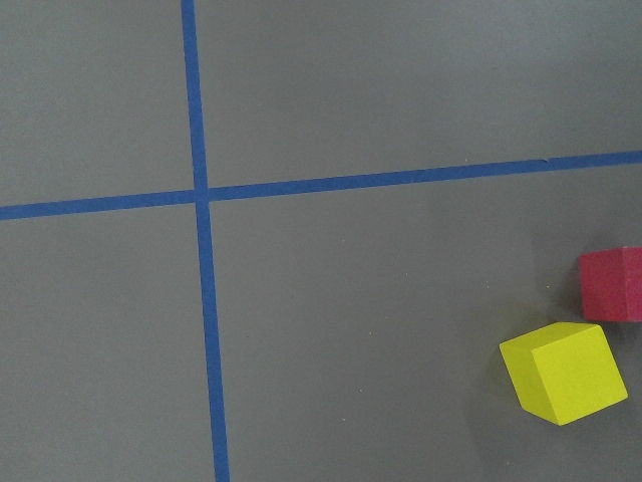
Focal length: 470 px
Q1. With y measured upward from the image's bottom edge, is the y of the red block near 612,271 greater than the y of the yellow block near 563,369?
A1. yes

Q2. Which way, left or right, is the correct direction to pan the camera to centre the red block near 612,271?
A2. right

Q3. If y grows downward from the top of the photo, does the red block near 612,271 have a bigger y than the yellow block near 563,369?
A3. no

